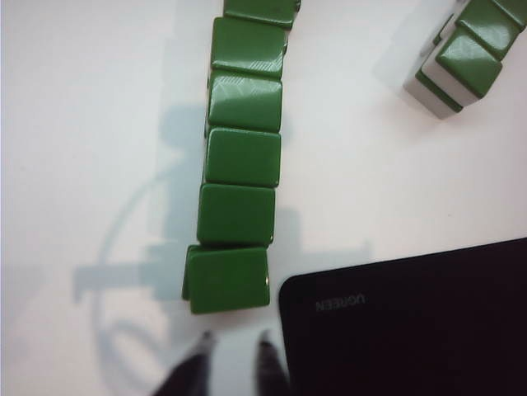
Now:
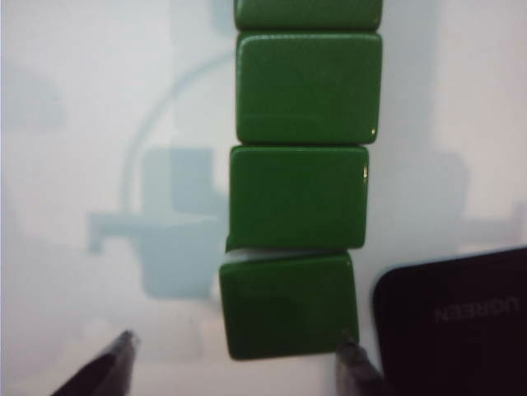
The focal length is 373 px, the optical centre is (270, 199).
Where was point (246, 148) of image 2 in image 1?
[211, 184]
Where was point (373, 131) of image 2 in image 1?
[277, 181]
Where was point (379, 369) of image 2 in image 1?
[283, 349]
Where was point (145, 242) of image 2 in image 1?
[122, 256]
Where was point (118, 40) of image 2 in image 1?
[121, 124]
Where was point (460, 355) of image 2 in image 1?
[333, 335]
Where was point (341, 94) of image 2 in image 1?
[261, 160]
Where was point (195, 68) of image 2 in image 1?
[171, 145]
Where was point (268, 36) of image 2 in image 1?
[225, 129]
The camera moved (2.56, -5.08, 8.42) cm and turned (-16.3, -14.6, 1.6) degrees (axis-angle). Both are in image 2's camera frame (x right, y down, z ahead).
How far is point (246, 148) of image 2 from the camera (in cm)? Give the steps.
In image 1: (211, 184)
Lens distortion: small
With the camera's turn undone = (211, 184) rotated by (16.3, 14.6, -1.6) degrees = (305, 74)
Disparity in y = 74 − 148 = -74 px
Pixels from centre = 74 − 199 = -125 px
Depth = (focal length × move down − pixels from centre × move ahead) ÷ disparity = (373 × (-5.08) − (-125) × 8.42) ÷ (-74) = (-1894.84 − (-1052.5)) ÷ (-74) = -842.34 ÷ (-74) = 11.4 cm
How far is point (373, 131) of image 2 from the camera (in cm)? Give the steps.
In image 1: (277, 181)
Lens distortion: small
With the camera's turn undone = (277, 181) rotated by (16.3, 14.6, -1.6) degrees = (377, 65)
Disparity in y = 65 − 131 = -66 px
Pixels from centre = 65 − 199 = -134 px
Depth = (focal length × move down − pixels from centre × move ahead) ÷ disparity = (373 × (-5.08) − (-134) × 8.42) ÷ (-66) = (-1894.84 − (-1128.28)) ÷ (-66) = -766.56 ÷ (-66) = 11.6 cm
